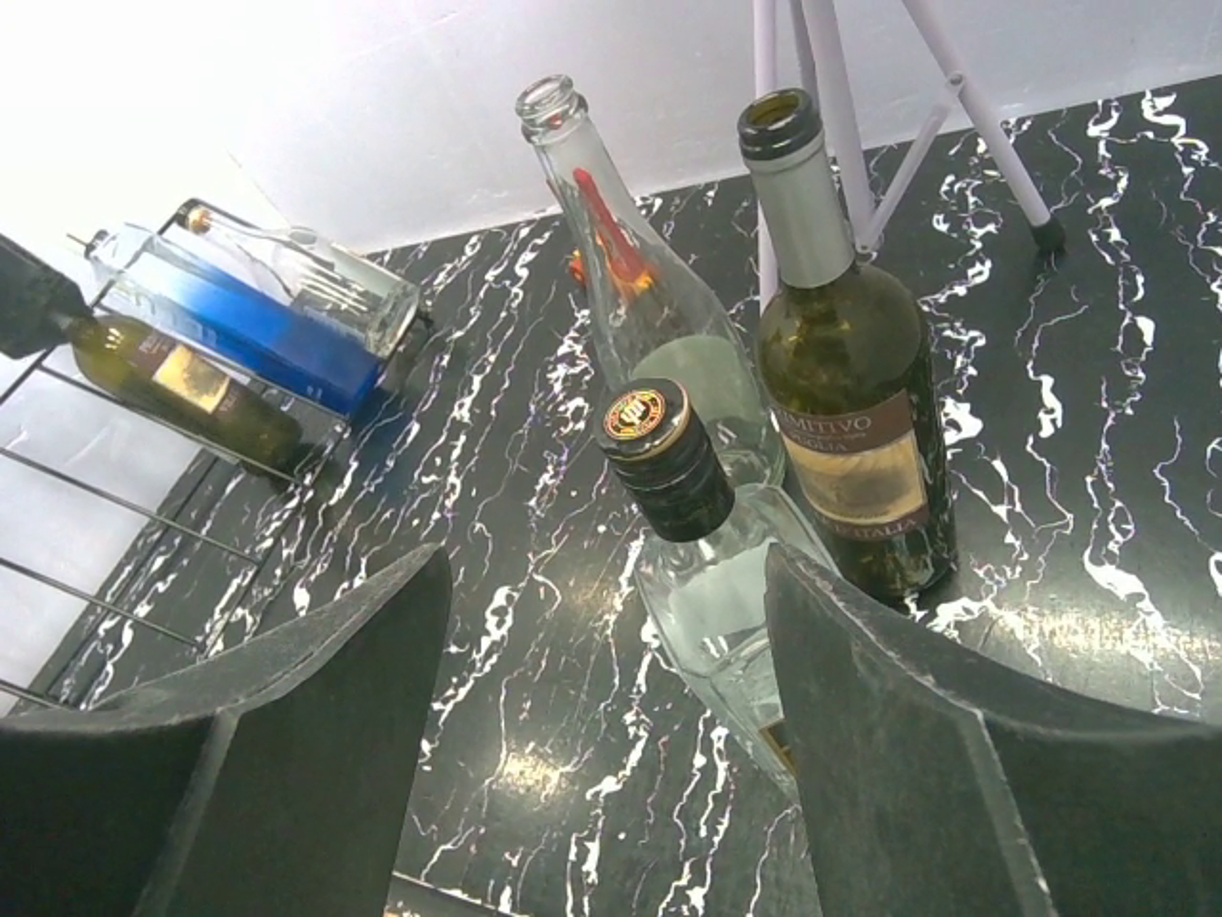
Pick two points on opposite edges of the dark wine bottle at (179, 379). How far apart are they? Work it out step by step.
Actual size: about 6.9 cm
Edge pixels: (160, 417), (194, 353)
Size in pixels = sqrt((194 - 160)^2 + (417 - 353)^2) = 72 px
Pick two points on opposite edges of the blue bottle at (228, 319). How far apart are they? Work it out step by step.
Actual size: about 7.5 cm
Edge pixels: (213, 351), (247, 284)
Size in pixels = sqrt((247 - 213)^2 + (351 - 284)^2) = 75 px
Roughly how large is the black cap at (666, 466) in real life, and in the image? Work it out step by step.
Actual size: about 5.2 cm
Edge pixels: (624, 386), (704, 536)
Size in pixels = sqrt((704 - 624)^2 + (536 - 386)^2) = 170 px
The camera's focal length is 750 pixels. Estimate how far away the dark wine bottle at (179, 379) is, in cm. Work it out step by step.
Depth = focal length * actual size / size in pixels = 750 * 6.9 / 72 = 71.9 cm
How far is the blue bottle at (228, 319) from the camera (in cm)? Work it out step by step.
Depth = focal length * actual size / size in pixels = 750 * 7.5 / 75 = 75.0 cm
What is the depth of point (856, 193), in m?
0.575
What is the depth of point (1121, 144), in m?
0.594
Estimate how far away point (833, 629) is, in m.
0.105
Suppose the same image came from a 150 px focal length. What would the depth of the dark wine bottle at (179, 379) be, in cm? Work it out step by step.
Depth = focal length * actual size / size in pixels = 150 * 6.9 / 72 = 14.4 cm
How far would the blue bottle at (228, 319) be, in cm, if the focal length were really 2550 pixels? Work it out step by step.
Depth = focal length * actual size / size in pixels = 2550 * 7.5 / 75 = 255.0 cm
